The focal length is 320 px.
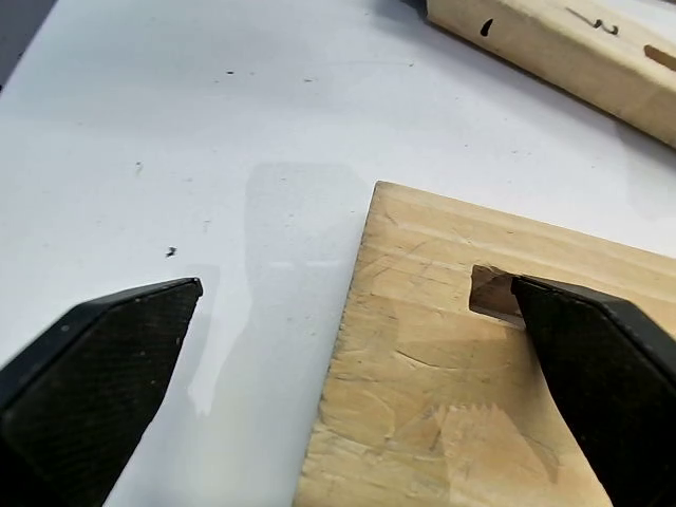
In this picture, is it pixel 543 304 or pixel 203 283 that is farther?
pixel 203 283

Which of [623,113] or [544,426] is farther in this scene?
[623,113]

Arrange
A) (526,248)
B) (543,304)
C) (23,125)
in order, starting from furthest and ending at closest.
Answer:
(23,125), (526,248), (543,304)

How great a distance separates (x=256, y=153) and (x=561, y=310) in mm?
116

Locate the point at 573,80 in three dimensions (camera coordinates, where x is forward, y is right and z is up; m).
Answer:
(0.135, 0.093, 0.079)

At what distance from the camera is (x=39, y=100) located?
4.98 inches

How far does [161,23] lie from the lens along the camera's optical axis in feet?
0.467

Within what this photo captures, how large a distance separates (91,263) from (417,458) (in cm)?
12.1

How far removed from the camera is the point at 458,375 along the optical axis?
8.4 cm

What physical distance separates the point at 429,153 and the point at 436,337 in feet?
0.263

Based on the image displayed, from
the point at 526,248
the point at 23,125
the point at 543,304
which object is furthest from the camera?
the point at 23,125

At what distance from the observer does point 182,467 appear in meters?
0.095

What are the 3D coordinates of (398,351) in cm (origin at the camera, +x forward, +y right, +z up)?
(8.5, 1.3, -2.2)

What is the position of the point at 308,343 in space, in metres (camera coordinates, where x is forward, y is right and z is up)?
(0.108, -0.014, -0.025)

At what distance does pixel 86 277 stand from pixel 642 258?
0.184 meters

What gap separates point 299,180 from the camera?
12.6 cm

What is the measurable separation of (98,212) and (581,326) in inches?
6.00

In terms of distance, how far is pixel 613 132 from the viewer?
13.8 centimetres

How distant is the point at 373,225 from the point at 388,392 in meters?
0.047

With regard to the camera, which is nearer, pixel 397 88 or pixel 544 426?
pixel 544 426

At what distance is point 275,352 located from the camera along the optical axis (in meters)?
0.106

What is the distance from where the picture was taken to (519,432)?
0.267 ft

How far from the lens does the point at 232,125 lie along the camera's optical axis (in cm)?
13.1
